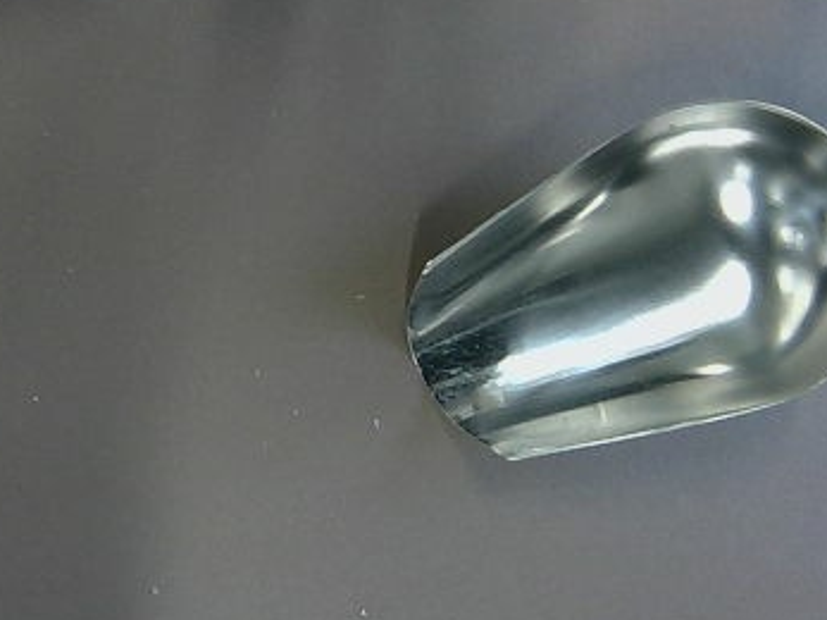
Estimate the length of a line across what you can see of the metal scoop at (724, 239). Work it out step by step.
Real size: about 10.5 cm
Endpoints: (696, 106), (761, 409)
Apparent size = sqrt((761 - 696)^2 + (409 - 106)^2) = 310 px
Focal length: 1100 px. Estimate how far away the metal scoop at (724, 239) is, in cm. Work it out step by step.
Depth = focal length * real size / apparent size = 1100 * 10.5 / 310 = 37.3 cm
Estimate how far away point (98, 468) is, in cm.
37.5
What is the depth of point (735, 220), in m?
0.362
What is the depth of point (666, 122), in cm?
36.8
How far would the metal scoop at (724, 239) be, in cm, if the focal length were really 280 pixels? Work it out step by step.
Depth = focal length * real size / apparent size = 280 * 10.5 / 310 = 9.5 cm
